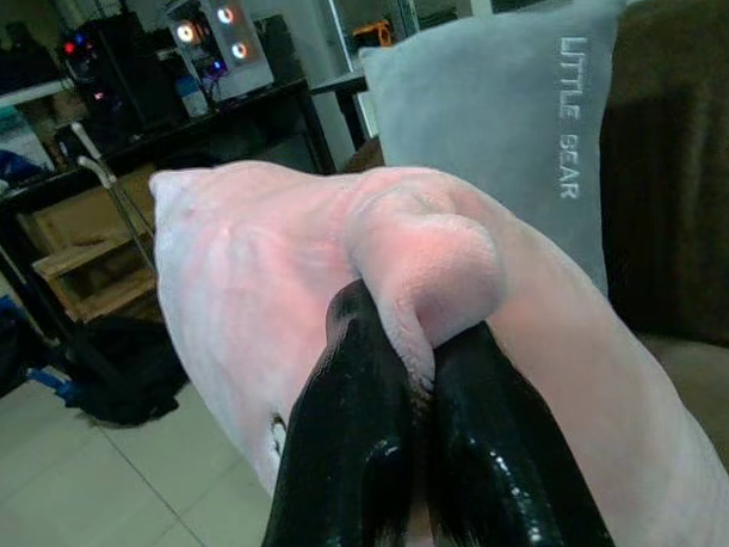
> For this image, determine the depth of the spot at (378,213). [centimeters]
8.9
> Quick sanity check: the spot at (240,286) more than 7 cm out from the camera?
yes
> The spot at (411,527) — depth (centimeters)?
6.8
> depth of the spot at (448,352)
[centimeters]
6.9
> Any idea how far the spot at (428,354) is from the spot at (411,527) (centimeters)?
2.4
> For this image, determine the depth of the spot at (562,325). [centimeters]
11.7
